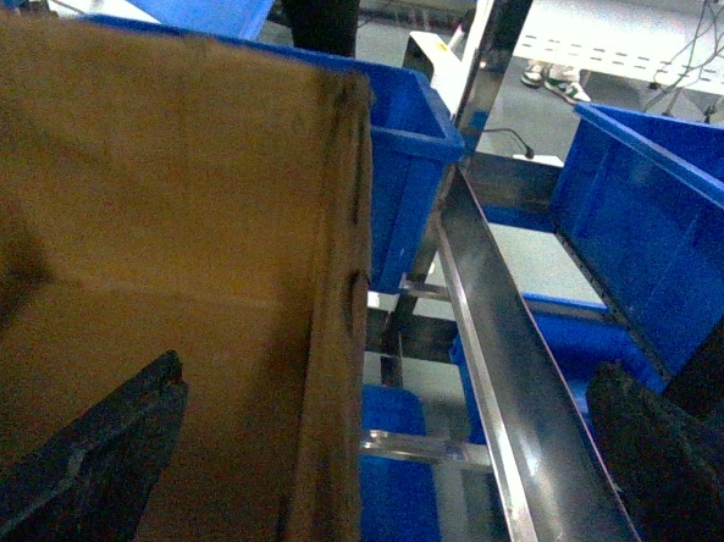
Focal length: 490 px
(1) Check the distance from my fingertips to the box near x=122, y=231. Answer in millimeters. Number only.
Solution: 310
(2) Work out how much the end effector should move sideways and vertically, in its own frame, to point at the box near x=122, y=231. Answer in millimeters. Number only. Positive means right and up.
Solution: (-173, -89)
